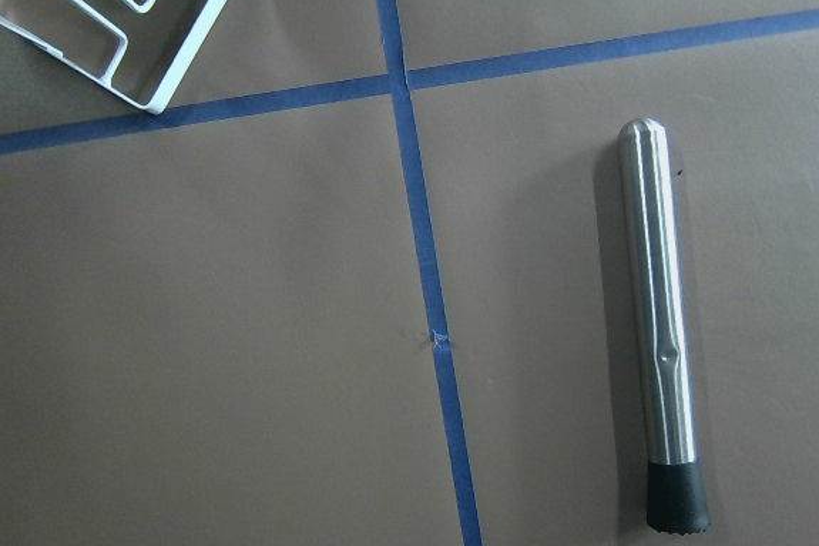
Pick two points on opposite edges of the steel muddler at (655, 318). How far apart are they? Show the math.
Real size ≈ 21.2 cm
Edge pixels: (634, 119), (679, 533)
Size in the image = √((679 − 634)² + (533 − 119)²) = 416 px
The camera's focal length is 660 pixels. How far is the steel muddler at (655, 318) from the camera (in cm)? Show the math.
Depth = focal length × real size ÷ size in the image = 660 × 21.2 ÷ 416 = 33.6 cm
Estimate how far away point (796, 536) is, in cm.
36.0
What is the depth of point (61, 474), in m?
0.346
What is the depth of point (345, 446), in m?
0.350
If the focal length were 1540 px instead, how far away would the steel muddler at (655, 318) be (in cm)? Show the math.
Depth = focal length × real size ÷ size in the image = 1540 × 21.2 ÷ 416 = 78.5 cm
